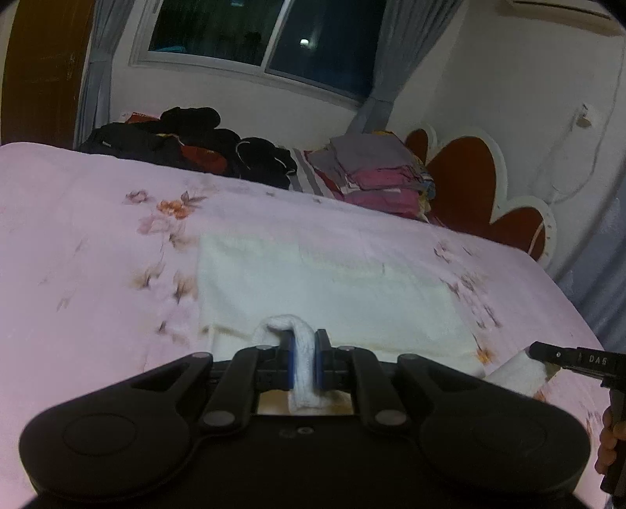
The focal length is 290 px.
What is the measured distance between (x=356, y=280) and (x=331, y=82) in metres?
1.824

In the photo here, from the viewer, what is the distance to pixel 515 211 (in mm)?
1110

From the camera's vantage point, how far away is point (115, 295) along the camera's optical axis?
25.6 cm

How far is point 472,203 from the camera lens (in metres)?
1.371

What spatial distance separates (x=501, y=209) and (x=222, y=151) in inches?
53.08

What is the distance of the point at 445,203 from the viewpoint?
1.550 metres

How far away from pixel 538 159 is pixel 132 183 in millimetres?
1618

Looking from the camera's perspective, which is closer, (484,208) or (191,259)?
(191,259)

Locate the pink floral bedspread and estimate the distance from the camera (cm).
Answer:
(98, 243), 29.5 cm

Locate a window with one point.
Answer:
(266,35)

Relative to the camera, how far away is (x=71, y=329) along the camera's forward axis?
0.667 feet

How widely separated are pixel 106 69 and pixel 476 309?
210.2 cm

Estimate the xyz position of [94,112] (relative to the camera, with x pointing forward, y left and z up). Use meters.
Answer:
(1.246, 1.293, 0.937)

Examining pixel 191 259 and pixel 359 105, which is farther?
pixel 359 105

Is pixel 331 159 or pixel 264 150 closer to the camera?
pixel 264 150

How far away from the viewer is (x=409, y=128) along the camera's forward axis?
193.9 centimetres

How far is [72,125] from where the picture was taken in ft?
4.150

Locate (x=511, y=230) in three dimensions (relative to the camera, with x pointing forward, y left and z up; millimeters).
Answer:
(1124, -970, 168)

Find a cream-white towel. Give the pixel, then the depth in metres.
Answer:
(324, 289), 0.379 metres

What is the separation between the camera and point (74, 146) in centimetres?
135.6
